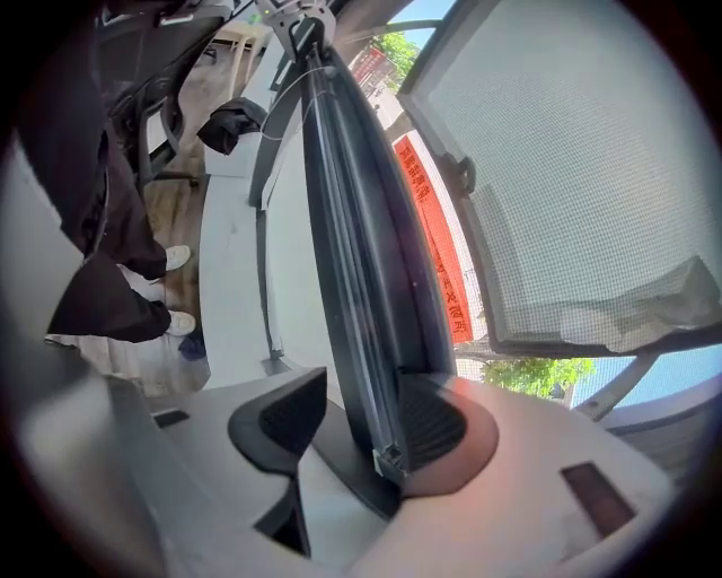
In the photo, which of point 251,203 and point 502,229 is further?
point 251,203

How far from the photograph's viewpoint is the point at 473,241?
317 millimetres

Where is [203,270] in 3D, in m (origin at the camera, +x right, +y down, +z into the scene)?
(-0.799, -0.068, 0.681)

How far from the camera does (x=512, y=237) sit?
26.0 cm

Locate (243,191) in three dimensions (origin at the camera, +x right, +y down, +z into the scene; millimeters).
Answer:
(-714, -558, 835)

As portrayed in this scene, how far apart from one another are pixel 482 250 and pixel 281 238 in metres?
0.69

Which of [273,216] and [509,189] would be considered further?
[273,216]

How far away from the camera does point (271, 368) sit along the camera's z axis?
64.6 cm

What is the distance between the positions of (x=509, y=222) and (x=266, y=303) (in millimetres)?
971

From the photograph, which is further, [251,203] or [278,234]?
[251,203]

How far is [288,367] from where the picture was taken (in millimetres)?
597

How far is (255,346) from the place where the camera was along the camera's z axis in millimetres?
738

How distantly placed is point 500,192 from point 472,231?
0.10 m

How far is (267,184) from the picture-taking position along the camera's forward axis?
2.346ft

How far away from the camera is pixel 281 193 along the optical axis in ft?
2.11

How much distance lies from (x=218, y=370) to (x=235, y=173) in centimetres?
110.8

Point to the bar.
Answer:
(362, 225)

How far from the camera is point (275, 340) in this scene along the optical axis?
784 millimetres
